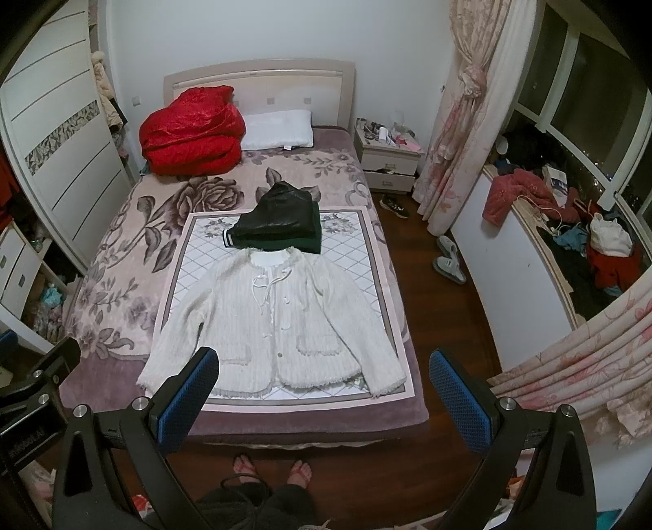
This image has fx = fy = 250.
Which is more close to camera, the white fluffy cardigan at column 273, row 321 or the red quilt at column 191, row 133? The white fluffy cardigan.
